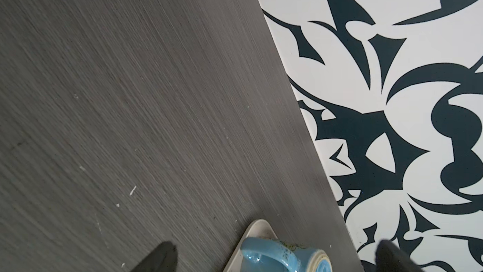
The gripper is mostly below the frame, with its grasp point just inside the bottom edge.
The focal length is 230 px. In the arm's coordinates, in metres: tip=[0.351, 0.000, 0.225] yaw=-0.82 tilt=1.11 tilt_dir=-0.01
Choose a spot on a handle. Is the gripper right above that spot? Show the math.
Handle: at (257, 247)
Where the gripper would land: (82, 218)
Gap right in the image ≈ 0.181 m
Gap up in the image ≈ -0.050 m
Image right, in the arm's axes = (cos(yaw), sin(yaw)) = (cos(-0.82), sin(-0.82)) = (0.682, -0.731)
Image up, in the arm's axes = (-sin(yaw), cos(yaw)) = (0.731, 0.682)
Move = gap right × image right + gap up × image up = 0.181 × (0.682, -0.731) + (-0.050) × (0.731, 0.682) = (0.087, -0.166) m
New position = tip + move = (0.351, 0.000) + (0.087, -0.166) = (0.438, -0.166) m
Distance to move = √(0.087² + (-0.166)²) = 0.187 m
Lined up (within 0.02 m)? 0.187 ≥ 0.02, so no
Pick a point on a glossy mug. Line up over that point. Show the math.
Glossy mug: at (287, 270)
Where the gripper would land: (82, 218)
Gap right in the image ≈ 0.208 m
Gap up in the image ≈ -0.078 m
Image right, in the arm's axes = (cos(yaw), sin(yaw)) = (cos(-0.82), sin(-0.82)) = (0.682, -0.731)
Image up, in the arm's axes = (-sin(yaw), cos(yaw)) = (0.731, 0.682)
Move = gap right × image right + gap up × image up = 0.208 × (0.682, -0.731) + (-0.078) × (0.731, 0.682) = (0.085, -0.205) m
New position = tip + move = (0.351, 0.000) + (0.085, -0.205) = (0.436, -0.205) m
Distance to move = √(0.085² + (-0.205)²) = 0.222 m
Lined up before the move (within 0.02 m)? 0.222 ≥ 0.02, so no
